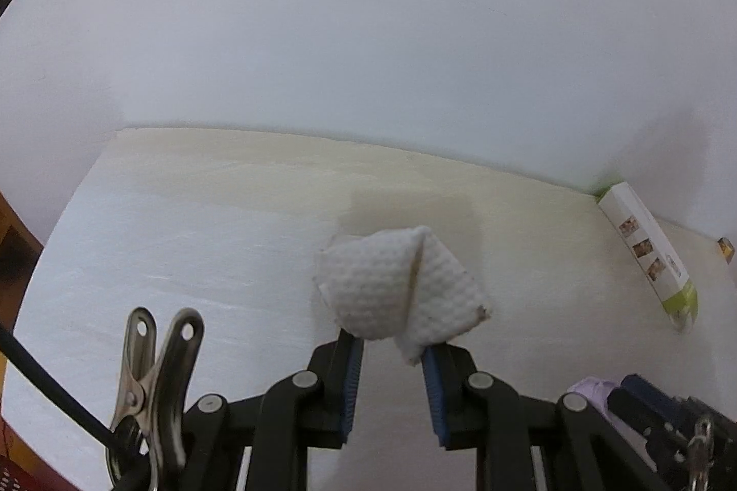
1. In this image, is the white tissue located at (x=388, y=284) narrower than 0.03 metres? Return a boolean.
false
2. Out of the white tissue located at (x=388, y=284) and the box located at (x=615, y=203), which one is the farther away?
the box
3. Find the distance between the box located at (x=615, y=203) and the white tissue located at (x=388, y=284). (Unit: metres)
0.383 metres
